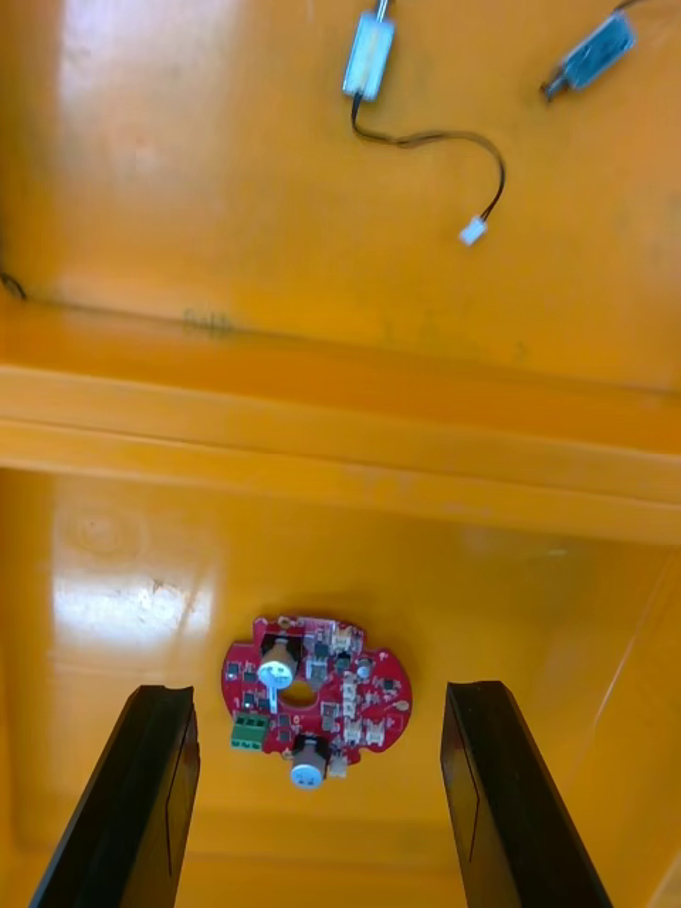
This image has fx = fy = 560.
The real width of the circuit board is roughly 9.3cm.
